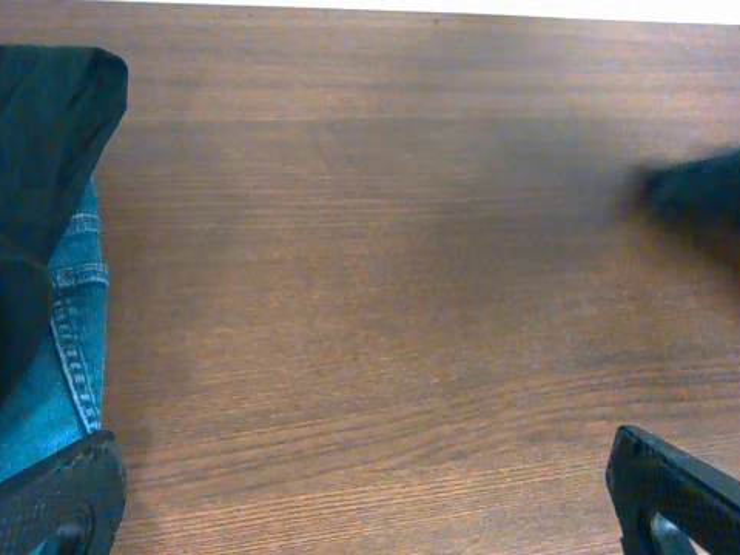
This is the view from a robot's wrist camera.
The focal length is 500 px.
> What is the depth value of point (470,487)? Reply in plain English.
That's 0.290 m.
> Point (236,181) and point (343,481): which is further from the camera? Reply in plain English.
Point (236,181) is farther.
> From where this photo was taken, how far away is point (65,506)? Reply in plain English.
That's 0.077 m.
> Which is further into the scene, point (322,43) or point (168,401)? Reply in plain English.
It's point (322,43).
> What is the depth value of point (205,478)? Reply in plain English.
Somewhere near 0.272 m.
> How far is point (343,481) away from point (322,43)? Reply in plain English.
0.374 m or so.
